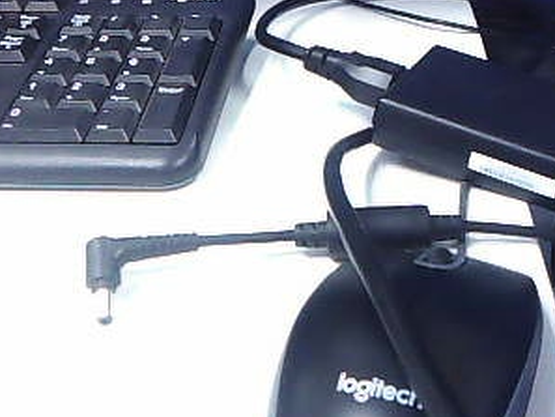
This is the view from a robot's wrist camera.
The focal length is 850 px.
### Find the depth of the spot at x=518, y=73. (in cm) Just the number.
35.6

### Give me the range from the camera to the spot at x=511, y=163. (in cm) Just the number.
30.9

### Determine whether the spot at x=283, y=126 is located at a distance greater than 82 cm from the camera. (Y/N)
N

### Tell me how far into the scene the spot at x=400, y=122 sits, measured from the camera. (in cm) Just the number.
32.5

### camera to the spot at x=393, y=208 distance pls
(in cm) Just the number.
29.3

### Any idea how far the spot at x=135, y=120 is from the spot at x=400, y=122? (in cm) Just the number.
10.7

